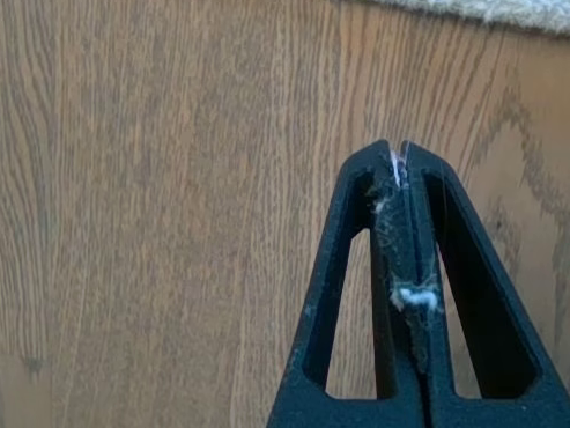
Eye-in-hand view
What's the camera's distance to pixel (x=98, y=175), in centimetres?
around 48.0 cm
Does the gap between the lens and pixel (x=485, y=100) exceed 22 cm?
yes
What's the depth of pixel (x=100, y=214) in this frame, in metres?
around 0.492 m
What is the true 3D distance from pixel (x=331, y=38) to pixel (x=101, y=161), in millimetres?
around 163 mm
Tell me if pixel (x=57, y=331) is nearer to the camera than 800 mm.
yes
